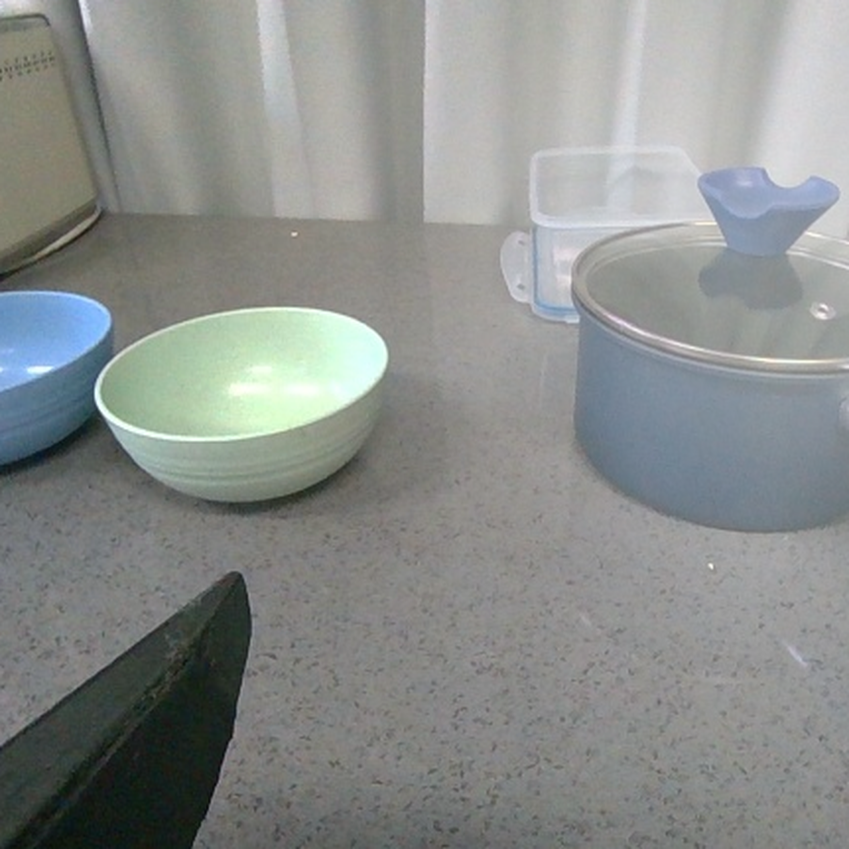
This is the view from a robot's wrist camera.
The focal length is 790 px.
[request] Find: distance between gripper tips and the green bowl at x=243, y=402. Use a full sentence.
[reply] The green bowl at x=243, y=402 is located 35.3 centimetres from the end effector's fingertips.
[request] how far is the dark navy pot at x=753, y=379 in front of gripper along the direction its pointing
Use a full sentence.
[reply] Depth-wise, along the approach, the dark navy pot at x=753, y=379 lies in front of the fingers by 19.4 centimetres.
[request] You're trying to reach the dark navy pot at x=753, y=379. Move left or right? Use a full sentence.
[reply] Horizontally, the dark navy pot at x=753, y=379 is offset from the gripper to the right.
